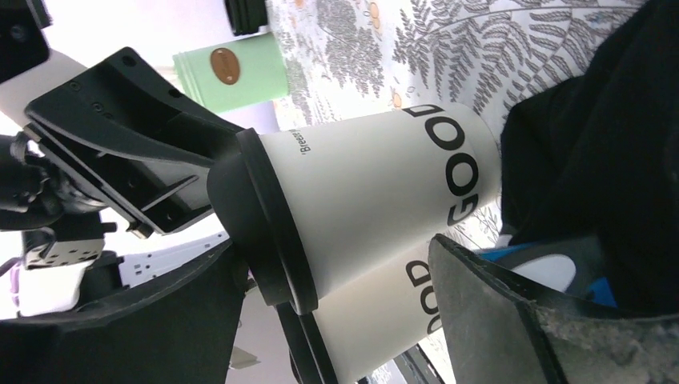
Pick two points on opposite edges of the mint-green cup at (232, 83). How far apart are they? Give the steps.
Actual span ≈ 9.7 cm
Opposite edges: (224, 43), (238, 107)
Apparent span = √((238 - 224)² + (107 - 43)²) = 66 px
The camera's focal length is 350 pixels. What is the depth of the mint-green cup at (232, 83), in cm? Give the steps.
Distance from the camera = focal length · actual span / apparent span = 350 · 9.7 / 66 = 51.4 cm
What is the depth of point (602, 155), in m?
0.087
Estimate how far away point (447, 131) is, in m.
0.154
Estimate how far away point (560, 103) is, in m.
0.111
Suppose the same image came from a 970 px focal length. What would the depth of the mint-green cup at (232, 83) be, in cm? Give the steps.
Distance from the camera = focal length · actual span / apparent span = 970 · 9.7 / 66 = 142.6 cm
